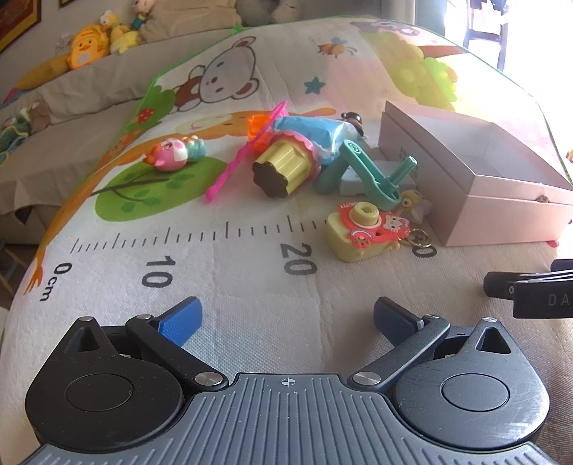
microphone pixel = not in view
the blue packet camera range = 23.0 cm
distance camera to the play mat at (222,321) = 14.8 cm
